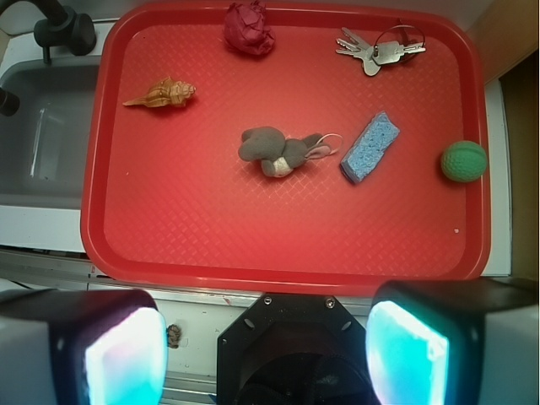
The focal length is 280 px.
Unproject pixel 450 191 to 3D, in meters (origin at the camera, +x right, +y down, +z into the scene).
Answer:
(0.202, -0.015, 0.281)

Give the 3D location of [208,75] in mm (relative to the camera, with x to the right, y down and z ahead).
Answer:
(-51, -139, 292)

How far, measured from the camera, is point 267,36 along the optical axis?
281 millimetres

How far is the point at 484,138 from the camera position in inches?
10.67

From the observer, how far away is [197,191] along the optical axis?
0.282 meters

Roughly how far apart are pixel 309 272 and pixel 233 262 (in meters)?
0.075

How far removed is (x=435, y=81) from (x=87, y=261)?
42.2 cm

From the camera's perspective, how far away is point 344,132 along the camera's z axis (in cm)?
28.7

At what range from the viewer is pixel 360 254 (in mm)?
275

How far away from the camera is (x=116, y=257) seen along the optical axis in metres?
0.274

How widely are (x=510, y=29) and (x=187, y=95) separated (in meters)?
0.329

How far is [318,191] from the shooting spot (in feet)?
0.921

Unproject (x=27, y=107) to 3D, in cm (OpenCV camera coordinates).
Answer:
(-26.5, -11.4, 29.8)

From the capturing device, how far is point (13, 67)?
0.302 m

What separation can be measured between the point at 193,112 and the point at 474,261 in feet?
1.061

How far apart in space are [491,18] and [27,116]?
0.524 meters

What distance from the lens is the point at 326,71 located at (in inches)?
11.53

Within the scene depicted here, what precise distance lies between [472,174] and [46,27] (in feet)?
1.523
